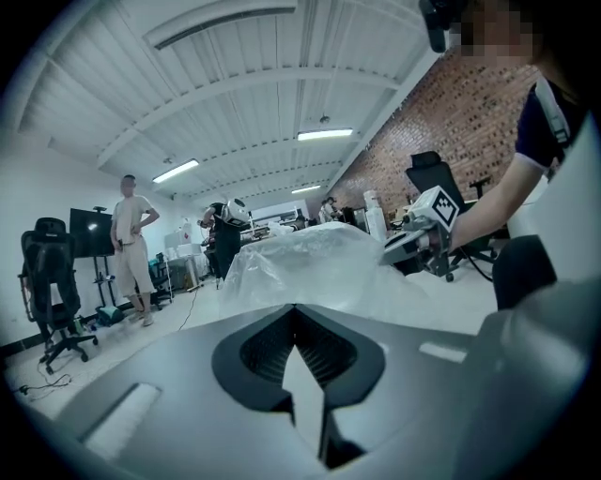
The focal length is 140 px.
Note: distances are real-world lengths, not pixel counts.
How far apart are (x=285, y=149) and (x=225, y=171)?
1.83 metres

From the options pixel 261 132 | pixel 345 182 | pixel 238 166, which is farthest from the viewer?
pixel 345 182

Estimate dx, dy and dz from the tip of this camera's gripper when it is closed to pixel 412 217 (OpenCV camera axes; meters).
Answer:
(0.225, -0.097, 0.128)

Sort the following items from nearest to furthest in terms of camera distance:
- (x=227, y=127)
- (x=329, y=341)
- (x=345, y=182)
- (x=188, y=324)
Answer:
(x=329, y=341), (x=188, y=324), (x=227, y=127), (x=345, y=182)

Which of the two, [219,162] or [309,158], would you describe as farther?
[309,158]

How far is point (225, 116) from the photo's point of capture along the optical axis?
6.282 ft

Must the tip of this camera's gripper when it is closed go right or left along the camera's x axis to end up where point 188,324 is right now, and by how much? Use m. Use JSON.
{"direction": "left", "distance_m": 1.041}

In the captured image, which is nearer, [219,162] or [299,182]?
[219,162]

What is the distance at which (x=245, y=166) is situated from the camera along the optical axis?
367.3cm

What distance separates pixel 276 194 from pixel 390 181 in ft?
12.74

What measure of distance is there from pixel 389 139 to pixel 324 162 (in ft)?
8.19

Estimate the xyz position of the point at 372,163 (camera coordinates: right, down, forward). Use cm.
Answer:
(183.4, -184.0, 298.2)

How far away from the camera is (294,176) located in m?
4.87

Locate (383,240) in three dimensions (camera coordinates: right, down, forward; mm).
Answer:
(1942, 40, 2892)

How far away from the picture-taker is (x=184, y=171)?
2.81 m

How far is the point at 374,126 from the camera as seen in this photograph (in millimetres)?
2451

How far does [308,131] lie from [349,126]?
1.32 metres

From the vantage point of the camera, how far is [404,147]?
1969mm

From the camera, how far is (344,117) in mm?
2491

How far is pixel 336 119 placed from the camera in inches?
99.87

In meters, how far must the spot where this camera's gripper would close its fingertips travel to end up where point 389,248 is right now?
0.19

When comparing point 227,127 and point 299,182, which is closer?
point 227,127

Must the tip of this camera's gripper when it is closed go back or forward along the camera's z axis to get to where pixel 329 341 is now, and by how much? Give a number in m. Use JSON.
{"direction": "back", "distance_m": 0.037}

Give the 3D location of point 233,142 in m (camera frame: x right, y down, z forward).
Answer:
(-1.404, -2.141, 2.614)

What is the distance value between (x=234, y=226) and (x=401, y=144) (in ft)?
10.57

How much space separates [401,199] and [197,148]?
4.42 m

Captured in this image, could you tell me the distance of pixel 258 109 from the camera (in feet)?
6.47
